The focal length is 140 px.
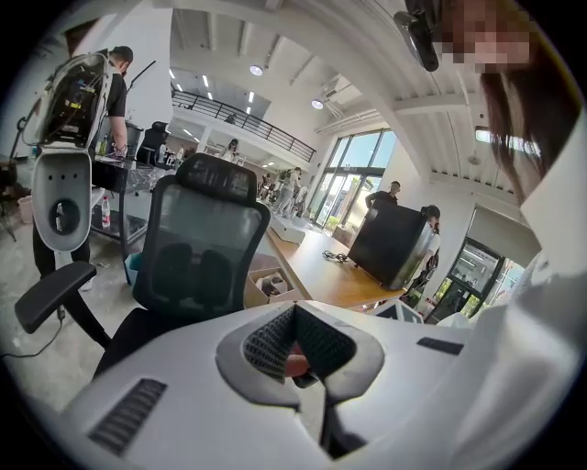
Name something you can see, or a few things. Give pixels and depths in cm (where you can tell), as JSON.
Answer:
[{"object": "open cardboard box", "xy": [267, 285], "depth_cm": 127.3}, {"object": "mesh backrest", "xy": [198, 240]}]

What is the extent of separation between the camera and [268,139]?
5.340m

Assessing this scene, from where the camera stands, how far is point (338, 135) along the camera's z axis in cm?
528.7

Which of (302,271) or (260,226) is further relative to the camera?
(260,226)

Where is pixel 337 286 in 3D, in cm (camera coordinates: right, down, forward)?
(17.9, 21.5, 53.3)

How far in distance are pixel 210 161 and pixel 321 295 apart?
69.8cm

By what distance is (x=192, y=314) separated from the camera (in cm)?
46.3

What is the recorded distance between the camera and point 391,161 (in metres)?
3.097

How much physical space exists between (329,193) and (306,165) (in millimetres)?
2181

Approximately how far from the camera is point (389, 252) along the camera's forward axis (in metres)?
0.716

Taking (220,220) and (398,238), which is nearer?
(220,220)

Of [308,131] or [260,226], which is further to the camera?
[308,131]

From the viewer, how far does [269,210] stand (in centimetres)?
66.8

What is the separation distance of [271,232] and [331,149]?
6.369 m

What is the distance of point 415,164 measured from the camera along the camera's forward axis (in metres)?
2.011

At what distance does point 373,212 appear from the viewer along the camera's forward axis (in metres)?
0.869

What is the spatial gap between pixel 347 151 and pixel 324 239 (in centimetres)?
543.5

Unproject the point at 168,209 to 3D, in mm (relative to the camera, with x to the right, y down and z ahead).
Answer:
(-505, -100, 444)
